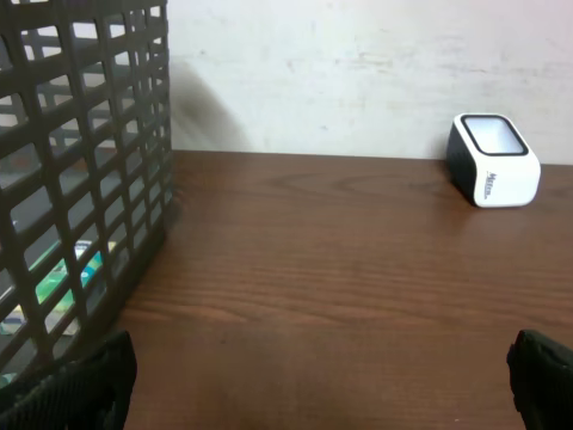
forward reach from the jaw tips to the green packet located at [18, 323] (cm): 7.8
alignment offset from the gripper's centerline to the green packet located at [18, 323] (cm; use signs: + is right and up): (-15.0, -6.1)
